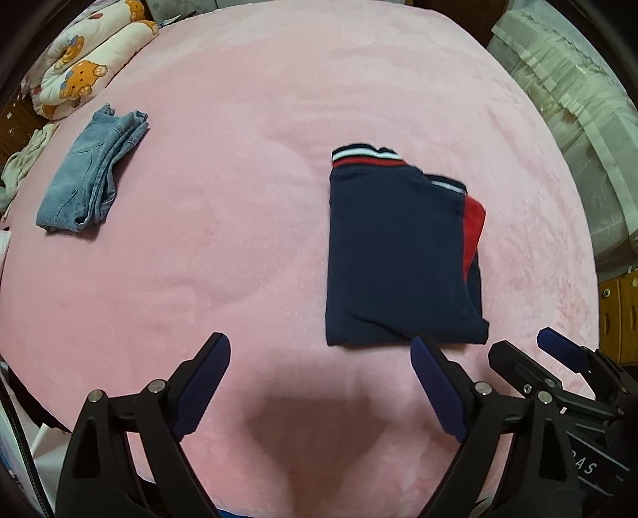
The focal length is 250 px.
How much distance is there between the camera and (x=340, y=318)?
225mm

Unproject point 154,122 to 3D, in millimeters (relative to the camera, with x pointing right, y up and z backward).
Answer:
(-335, 303, -353)

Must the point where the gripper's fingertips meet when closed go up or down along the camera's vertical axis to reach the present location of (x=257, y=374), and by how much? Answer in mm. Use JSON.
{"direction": "down", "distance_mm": 73}

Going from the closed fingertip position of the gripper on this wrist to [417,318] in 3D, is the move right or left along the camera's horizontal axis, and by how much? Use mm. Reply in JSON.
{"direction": "right", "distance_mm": 91}

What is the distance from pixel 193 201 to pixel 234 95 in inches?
9.65

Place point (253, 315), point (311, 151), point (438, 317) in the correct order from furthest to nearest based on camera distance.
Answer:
point (311, 151)
point (253, 315)
point (438, 317)

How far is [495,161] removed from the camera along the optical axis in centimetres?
30.1

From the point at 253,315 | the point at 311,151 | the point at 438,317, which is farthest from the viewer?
the point at 311,151

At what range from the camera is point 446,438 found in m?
0.213

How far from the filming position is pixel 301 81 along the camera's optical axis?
1.179ft

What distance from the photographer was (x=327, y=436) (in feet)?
0.716

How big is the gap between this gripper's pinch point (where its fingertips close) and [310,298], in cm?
12.6

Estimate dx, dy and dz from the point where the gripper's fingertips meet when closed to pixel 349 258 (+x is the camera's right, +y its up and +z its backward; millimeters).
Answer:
(31, 46, -100)

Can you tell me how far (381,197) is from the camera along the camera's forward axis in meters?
0.238

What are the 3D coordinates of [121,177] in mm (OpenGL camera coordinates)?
(-360, 171, -320)

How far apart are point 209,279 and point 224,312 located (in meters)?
0.044

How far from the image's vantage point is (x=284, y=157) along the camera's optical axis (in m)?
0.309

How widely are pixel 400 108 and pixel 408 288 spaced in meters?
0.317

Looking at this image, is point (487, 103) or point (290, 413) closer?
point (290, 413)

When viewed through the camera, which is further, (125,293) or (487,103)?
(487,103)

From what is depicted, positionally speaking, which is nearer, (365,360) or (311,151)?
(365,360)

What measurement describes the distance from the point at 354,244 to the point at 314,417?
18.1 cm

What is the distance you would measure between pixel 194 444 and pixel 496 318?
40.1 centimetres

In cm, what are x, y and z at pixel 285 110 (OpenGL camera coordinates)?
(-5.2, 25.8, -33.6)

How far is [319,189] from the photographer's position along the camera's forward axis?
0.292m

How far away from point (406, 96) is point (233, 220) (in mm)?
373

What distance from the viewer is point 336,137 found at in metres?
0.317
